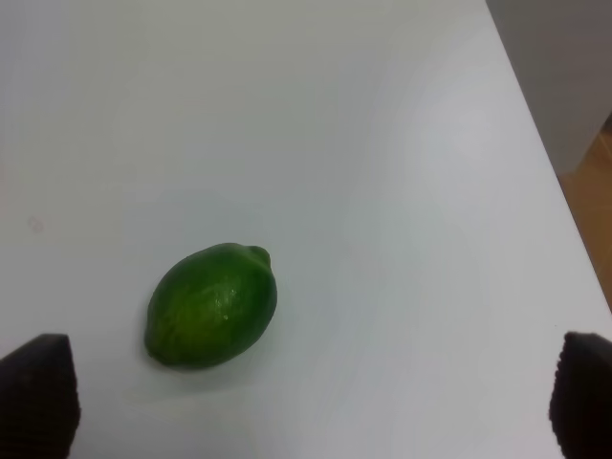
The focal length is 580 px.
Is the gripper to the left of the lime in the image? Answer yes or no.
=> No.
